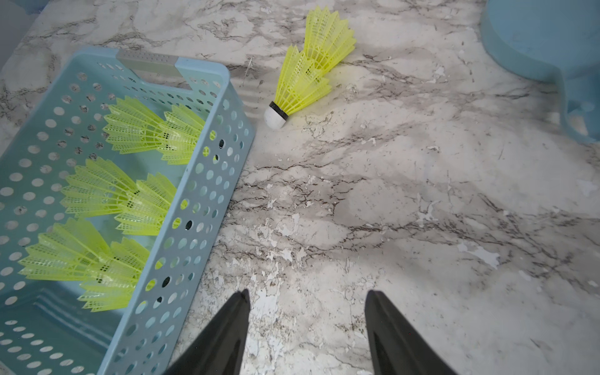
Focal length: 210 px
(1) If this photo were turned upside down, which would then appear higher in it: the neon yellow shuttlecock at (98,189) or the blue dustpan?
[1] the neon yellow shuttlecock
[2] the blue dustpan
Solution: 1
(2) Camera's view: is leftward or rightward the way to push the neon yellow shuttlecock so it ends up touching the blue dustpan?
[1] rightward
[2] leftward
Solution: 1
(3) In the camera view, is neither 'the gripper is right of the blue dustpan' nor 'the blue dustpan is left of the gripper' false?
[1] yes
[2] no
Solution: 2
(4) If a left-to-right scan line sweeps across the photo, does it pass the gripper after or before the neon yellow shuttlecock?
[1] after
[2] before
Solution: 1
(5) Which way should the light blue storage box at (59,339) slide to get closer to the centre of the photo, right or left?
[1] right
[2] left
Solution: 1
